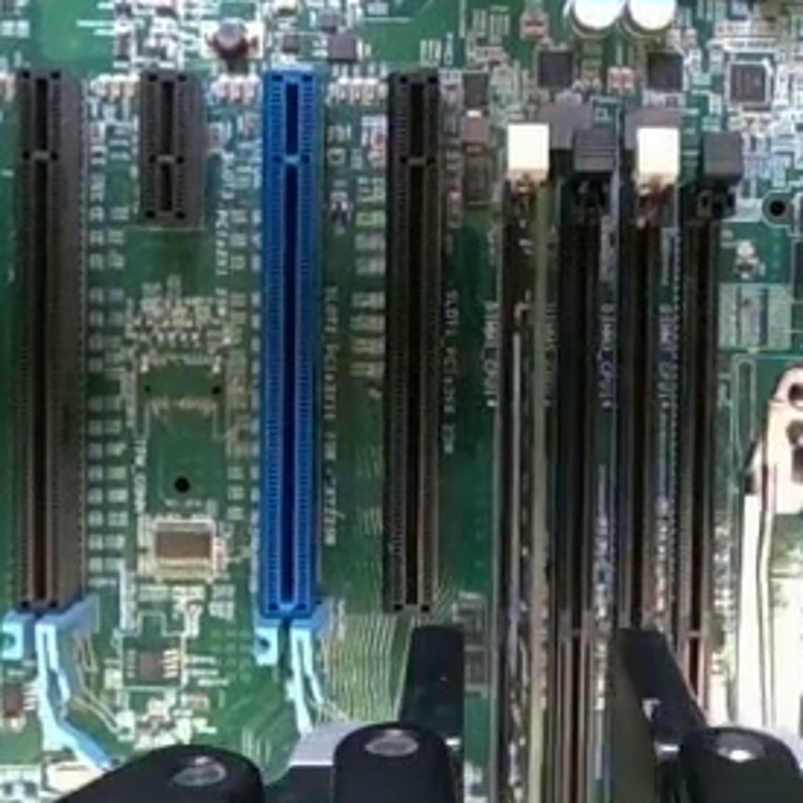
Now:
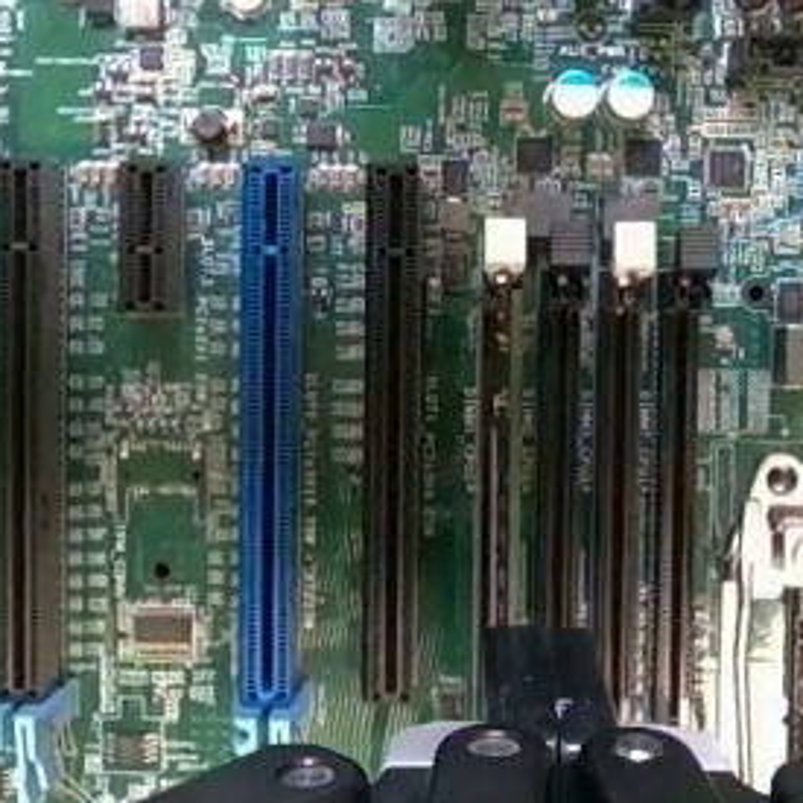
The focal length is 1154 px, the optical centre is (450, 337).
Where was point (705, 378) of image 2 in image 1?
[726, 292]
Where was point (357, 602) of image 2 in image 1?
[378, 517]
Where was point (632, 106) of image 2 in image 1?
[654, 17]
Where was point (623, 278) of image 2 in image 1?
[645, 188]
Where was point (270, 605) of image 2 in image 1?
[290, 519]
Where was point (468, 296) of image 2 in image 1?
[489, 210]
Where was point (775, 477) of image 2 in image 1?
[796, 392]
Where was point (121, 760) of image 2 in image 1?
[141, 675]
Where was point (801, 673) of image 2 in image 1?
out of view
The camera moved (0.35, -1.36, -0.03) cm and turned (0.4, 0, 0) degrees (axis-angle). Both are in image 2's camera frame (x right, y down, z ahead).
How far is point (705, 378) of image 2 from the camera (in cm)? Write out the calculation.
Same point in image 1: (726, 292)
Lens distortion: small
With the camera's turn undone = (726, 292) rotated by (-0.4, 0, 0) degrees = (726, 300)
Shift in y = 300 − 378 = -78 px
Pixels from centre = 300 − 337 = -37 px
Depth = (focal length × move down − pixels from centre × move ahead) ÷ shift = (1154 × (-1.36) − (-37) × (-0.03)) ÷ (-78) = (-1569.44 − 1.11) ÷ (-78) = -1570.55 ÷ (-78) = 20.1 cm
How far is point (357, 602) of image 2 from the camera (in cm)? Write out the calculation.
Same point in image 1: (378, 517)
Lens distortion: small
With the camera's turn undone = (378, 517) rotated by (-0.4, 0, 0) degrees = (378, 525)
Shift in y = 525 − 602 = -77 px
Pixels from centre = 525 − 337 = 188 px
Depth = (focal length × move down − pixels from centre × move ahead) ÷ shift = (1154 × (-1.36) − 188 × (-0.03)) ÷ (-77) = (-1569.44 − (-5.64)) ÷ (-77) = -1563.8 ÷ (-77) = 20.3 cm
